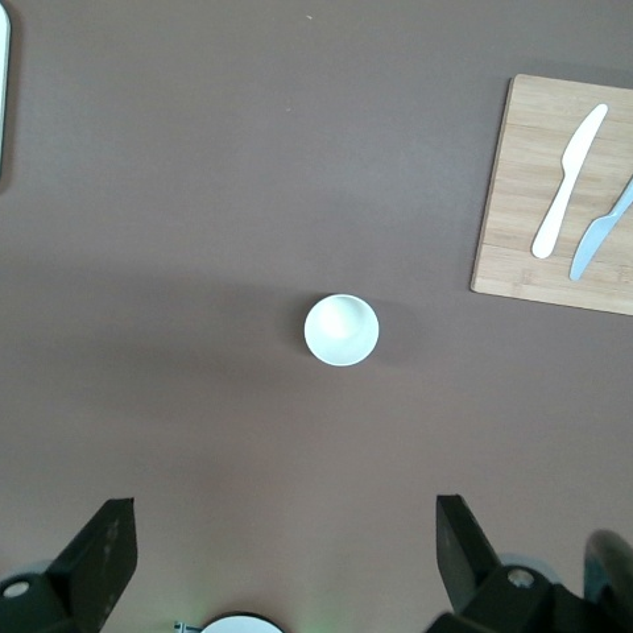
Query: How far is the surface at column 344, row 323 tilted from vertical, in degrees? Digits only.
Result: 85
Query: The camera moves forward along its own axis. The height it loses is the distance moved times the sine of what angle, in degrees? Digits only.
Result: 79
